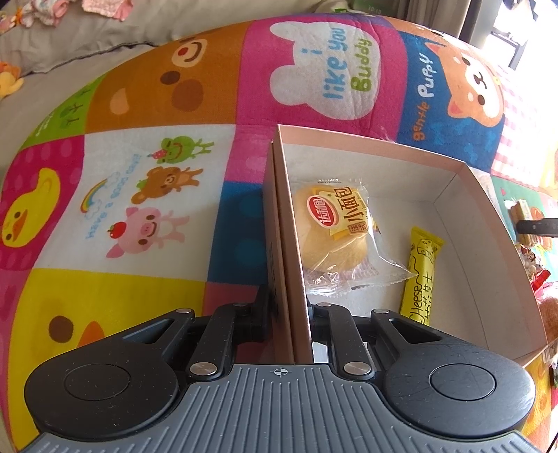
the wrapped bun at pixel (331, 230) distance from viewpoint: 167 mm
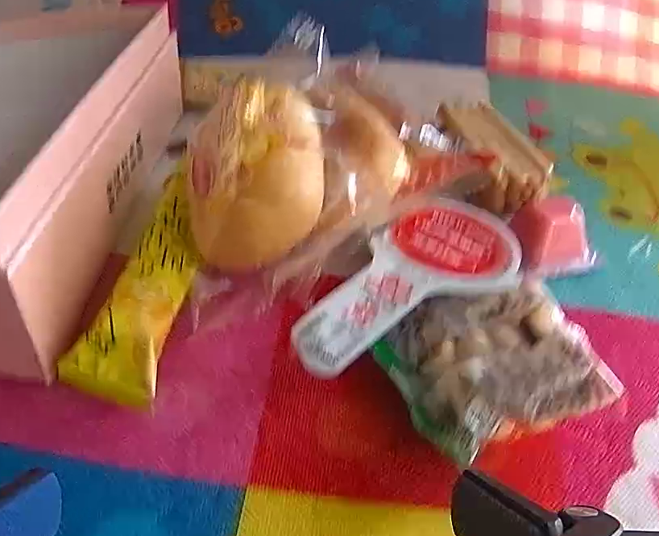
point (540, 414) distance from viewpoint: 176 mm
